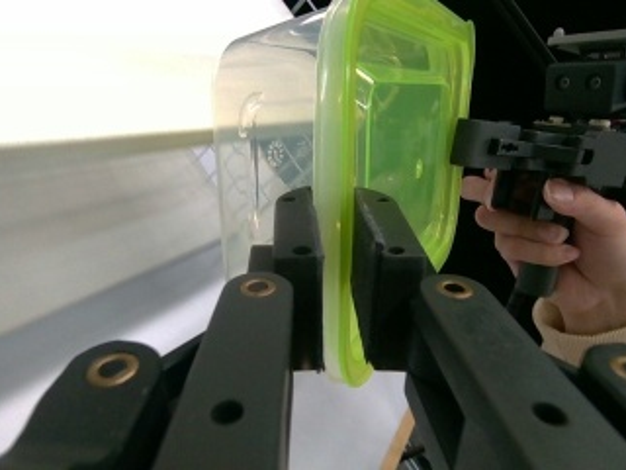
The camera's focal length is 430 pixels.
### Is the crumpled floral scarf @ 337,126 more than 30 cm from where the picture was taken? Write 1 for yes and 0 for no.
crumpled floral scarf not visible

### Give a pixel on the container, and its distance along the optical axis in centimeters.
388,118, 20 cm

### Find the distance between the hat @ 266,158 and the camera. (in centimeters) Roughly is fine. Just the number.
not visible

